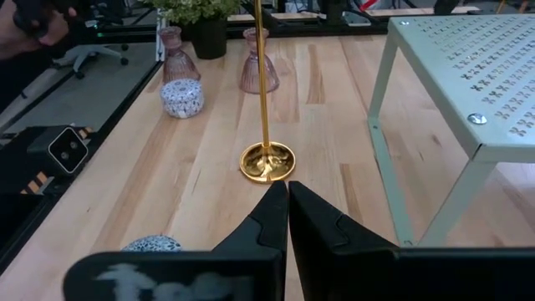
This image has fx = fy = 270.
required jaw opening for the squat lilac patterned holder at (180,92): 5.8 centimetres.
